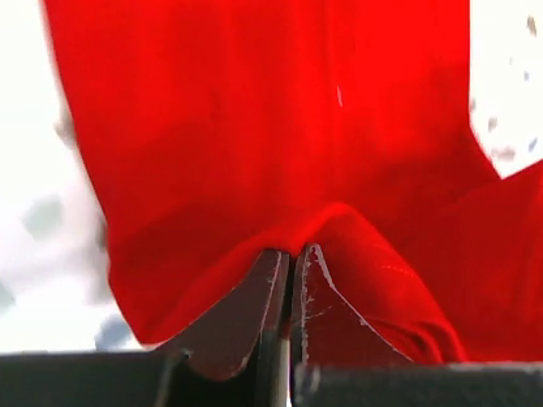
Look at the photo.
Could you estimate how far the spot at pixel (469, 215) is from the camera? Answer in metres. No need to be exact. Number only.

0.21

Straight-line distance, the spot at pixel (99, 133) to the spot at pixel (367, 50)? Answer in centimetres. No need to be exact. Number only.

13

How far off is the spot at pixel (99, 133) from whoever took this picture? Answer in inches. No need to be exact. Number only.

7

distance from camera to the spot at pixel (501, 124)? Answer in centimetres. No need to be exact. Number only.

30

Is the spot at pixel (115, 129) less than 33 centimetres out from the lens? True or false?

true

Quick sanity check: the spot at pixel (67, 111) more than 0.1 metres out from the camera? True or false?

true

